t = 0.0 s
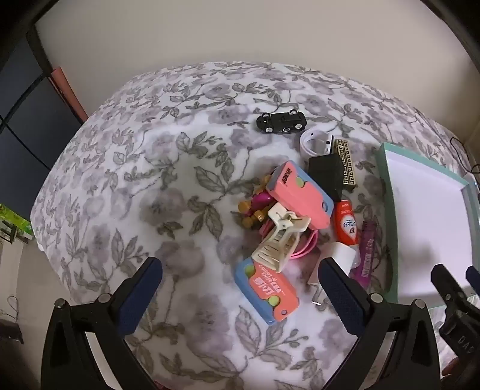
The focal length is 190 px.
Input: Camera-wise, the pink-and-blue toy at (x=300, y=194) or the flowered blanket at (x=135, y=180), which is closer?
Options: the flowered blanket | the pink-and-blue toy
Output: the pink-and-blue toy
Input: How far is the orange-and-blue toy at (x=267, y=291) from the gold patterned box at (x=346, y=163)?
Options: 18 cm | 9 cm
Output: 18 cm
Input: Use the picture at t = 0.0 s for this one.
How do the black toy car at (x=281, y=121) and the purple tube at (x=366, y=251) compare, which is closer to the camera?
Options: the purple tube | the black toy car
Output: the purple tube
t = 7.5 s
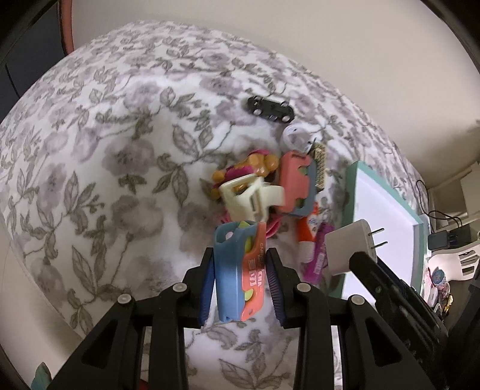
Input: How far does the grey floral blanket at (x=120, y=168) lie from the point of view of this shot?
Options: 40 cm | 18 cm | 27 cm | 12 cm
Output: 18 cm
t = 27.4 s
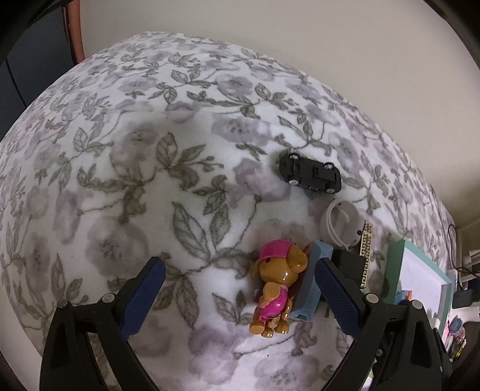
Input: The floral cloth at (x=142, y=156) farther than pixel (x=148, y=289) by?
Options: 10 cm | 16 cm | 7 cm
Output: 10 cm
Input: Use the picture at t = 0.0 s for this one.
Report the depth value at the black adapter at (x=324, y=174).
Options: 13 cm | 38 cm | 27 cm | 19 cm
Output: 19 cm
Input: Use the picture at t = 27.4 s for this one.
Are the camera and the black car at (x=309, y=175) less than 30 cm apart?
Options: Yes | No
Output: Yes
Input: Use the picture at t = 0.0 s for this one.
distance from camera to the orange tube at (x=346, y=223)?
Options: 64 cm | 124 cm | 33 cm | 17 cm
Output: 17 cm
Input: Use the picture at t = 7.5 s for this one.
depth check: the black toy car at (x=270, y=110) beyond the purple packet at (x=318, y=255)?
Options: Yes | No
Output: Yes
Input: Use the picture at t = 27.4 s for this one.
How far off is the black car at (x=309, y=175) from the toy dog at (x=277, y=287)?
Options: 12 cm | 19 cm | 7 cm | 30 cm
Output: 12 cm
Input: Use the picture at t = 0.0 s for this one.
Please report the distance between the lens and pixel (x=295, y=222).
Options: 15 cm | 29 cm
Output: 15 cm
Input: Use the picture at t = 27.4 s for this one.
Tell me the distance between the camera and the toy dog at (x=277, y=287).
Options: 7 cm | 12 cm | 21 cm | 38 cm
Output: 12 cm
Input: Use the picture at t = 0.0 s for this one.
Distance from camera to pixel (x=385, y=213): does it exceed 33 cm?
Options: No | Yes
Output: No
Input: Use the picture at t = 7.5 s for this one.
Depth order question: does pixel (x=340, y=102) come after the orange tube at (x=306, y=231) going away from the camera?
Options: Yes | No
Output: Yes
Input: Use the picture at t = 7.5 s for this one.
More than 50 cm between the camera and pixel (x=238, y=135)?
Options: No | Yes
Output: No
